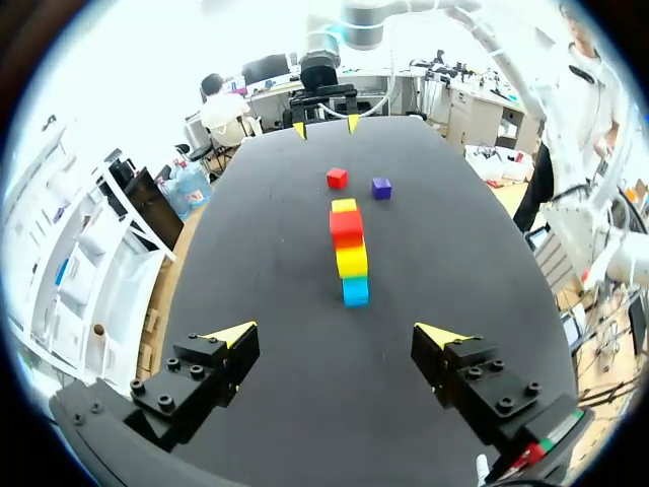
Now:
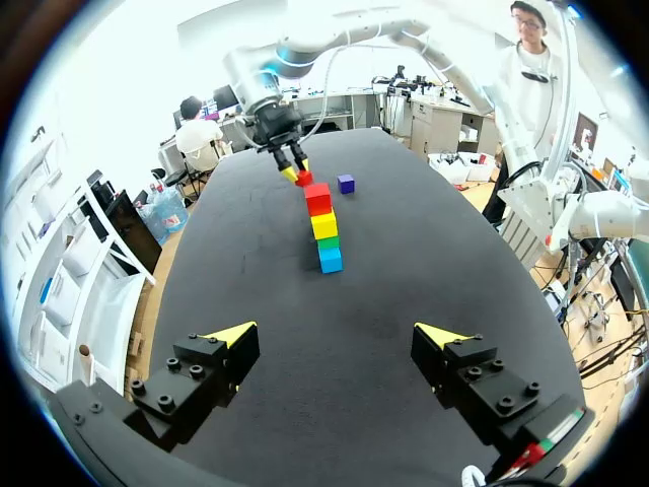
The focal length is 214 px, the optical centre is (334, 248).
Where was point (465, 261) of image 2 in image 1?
[502, 304]
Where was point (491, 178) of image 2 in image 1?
[526, 178]
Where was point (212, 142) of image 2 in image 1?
[239, 118]
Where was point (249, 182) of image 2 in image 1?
[271, 173]
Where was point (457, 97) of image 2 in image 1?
[497, 89]
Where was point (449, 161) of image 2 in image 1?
[486, 156]
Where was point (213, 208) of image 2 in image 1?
[229, 203]
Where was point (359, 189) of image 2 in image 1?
[396, 195]
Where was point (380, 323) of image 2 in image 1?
[400, 373]
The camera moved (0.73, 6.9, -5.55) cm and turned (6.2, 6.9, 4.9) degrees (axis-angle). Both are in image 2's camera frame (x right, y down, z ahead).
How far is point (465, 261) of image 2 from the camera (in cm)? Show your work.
Same point in image 1: (502, 304)
Lens distortion: too large to triangulate
Depth by eye ~ 31.5 cm
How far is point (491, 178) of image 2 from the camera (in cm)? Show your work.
Same point in image 1: (526, 178)
Lens distortion: too large to triangulate
Depth by eye ~ 191.9 cm
